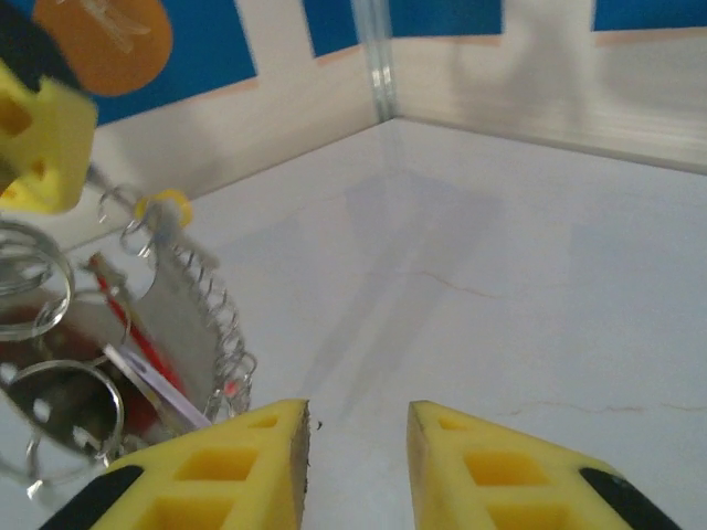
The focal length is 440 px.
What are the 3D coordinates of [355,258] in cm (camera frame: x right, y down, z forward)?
(0.4, -0.6, 42.9)

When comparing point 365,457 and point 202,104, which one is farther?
point 202,104

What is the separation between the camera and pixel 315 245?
46.8 centimetres

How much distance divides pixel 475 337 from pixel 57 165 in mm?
267

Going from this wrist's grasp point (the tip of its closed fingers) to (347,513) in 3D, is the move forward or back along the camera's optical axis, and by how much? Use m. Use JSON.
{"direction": "forward", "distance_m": 0.131}

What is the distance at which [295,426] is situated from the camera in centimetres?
7.8

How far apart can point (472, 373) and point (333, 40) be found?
671 millimetres

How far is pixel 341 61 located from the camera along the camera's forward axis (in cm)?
78.0

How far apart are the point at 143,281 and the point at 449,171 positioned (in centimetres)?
39.0

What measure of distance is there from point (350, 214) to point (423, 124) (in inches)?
14.89

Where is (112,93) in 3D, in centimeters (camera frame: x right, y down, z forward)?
(-33.5, -24.1, 60.3)

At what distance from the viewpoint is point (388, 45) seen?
785 millimetres

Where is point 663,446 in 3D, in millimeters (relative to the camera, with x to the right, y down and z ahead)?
(161, 94, 222)

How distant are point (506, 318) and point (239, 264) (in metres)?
0.279

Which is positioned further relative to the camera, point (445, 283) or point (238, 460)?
point (445, 283)

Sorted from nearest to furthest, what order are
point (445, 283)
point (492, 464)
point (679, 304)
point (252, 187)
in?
point (492, 464) < point (679, 304) < point (445, 283) < point (252, 187)

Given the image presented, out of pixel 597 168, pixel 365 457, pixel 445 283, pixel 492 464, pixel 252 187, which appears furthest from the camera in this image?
pixel 252 187

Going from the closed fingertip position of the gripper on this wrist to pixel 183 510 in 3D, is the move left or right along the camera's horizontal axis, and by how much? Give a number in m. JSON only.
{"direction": "left", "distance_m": 0.025}

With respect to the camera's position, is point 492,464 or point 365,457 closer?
point 492,464

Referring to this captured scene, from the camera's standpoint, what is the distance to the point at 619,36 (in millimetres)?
476

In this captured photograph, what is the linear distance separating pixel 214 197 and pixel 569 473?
647 millimetres

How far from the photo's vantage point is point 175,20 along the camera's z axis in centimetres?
61.4

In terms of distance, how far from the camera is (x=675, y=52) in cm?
44.1

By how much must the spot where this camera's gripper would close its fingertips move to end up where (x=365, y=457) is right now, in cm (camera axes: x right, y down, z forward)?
(0.7, 7.8, 15.6)

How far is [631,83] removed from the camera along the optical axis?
1.595 ft

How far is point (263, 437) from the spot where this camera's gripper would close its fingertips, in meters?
0.027

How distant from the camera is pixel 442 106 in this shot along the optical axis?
743 millimetres
